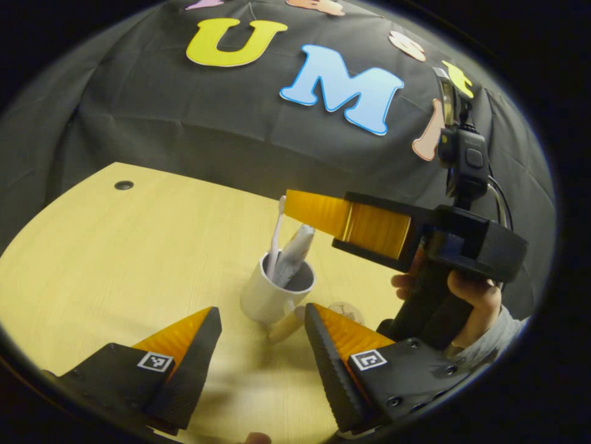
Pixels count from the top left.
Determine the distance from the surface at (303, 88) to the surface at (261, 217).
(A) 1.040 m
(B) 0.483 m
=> (B)
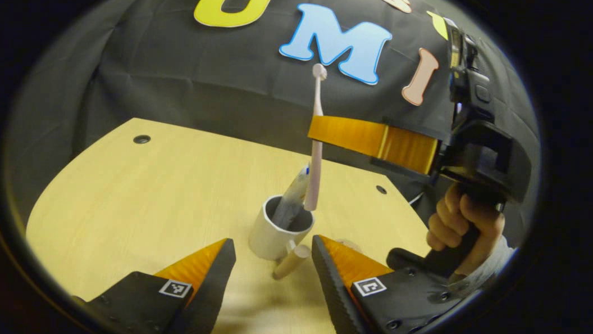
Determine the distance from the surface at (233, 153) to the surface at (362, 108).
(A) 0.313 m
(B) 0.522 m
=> (B)
